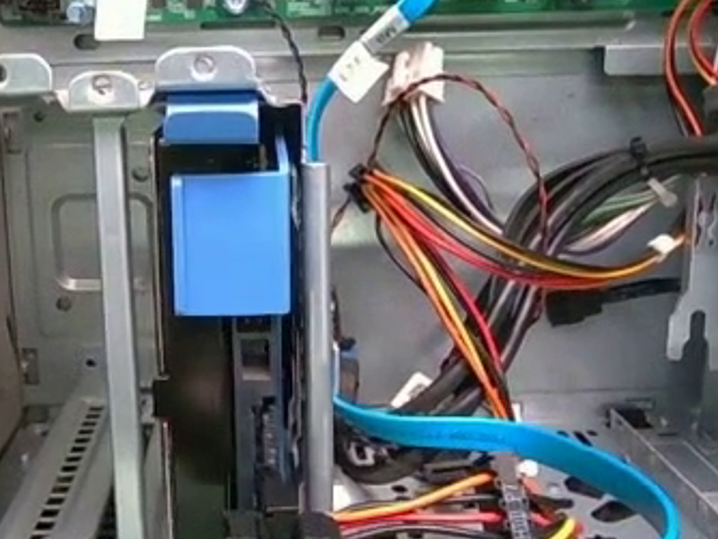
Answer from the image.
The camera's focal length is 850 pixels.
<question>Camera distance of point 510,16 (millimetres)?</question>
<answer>The distance between the lens and point 510,16 is 292 mm.</answer>
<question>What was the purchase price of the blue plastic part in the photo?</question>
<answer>The photo cannot show its price.</answer>
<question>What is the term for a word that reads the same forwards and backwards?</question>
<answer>Such a word is called a palindrome.</answer>
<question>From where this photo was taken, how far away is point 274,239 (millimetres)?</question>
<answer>Relative to the camera, point 274,239 sits at a depth of 152 mm.</answer>
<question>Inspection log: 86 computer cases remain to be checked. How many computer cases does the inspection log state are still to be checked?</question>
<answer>The log states that 86 computer cases remain to be checked.</answer>
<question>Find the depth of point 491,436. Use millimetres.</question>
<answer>In this image, the depth of point 491,436 is roughly 212 mm.</answer>
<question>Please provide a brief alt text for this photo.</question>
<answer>Interior of a computer case with assorted cables</answer>
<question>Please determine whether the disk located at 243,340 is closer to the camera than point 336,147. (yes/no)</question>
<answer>yes</answer>
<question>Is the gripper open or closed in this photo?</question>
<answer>No gripper is visible in this photo, so its state cannot be determined.</answer>
